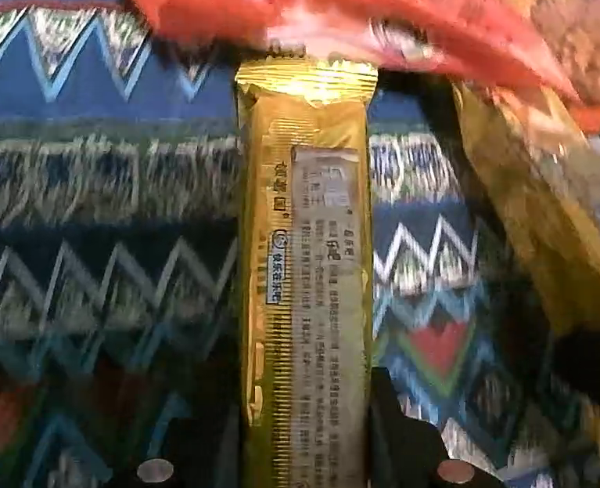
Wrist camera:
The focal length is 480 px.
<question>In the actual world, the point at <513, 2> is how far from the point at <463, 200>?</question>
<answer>It's about 91 millimetres.</answer>
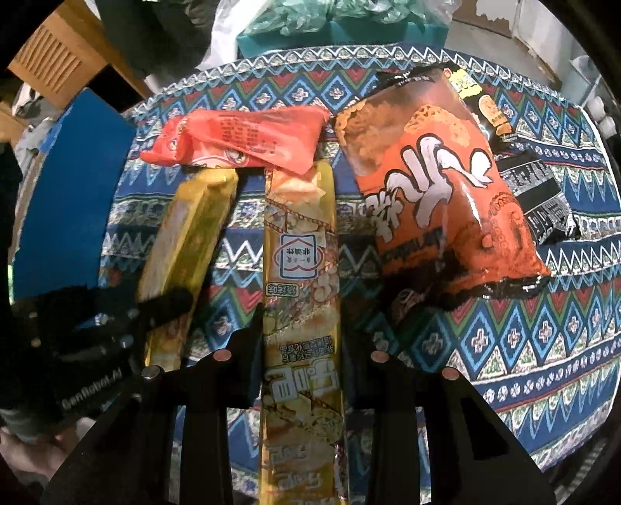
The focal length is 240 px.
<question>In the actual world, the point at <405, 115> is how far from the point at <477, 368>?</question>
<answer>It's about 161 millimetres.</answer>
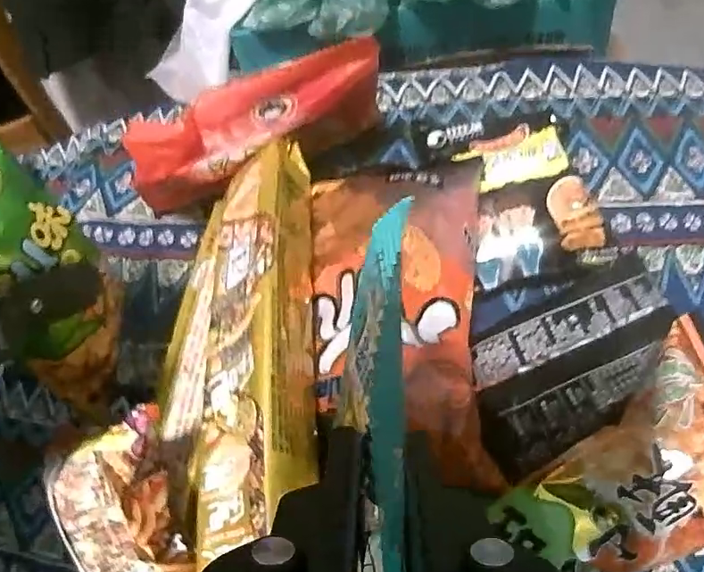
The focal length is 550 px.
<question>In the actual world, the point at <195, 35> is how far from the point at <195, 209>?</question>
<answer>It's about 234 millimetres.</answer>
